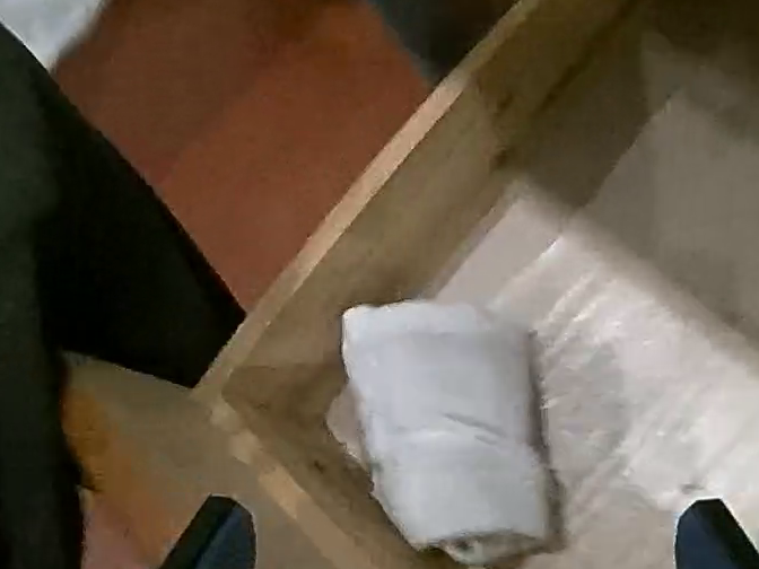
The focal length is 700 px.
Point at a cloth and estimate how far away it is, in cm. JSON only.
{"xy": [477, 413], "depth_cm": 24.4}
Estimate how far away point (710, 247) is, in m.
0.254
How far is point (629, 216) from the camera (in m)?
0.267
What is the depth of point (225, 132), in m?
0.722
